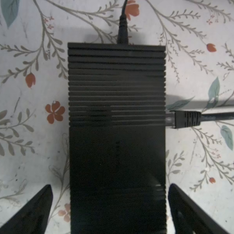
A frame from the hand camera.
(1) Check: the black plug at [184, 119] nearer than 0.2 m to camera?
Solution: yep
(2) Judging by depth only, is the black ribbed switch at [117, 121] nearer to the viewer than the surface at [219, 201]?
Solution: yep
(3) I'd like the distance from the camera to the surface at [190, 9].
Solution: The surface at [190, 9] sits about 0.123 m away.
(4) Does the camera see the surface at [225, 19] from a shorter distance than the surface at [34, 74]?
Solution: nope
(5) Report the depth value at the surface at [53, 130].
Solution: Estimated at 0.106 m.
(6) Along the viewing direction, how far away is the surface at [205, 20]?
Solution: Its depth is about 0.125 m.
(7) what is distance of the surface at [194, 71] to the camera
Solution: 0.124 m, roughly.
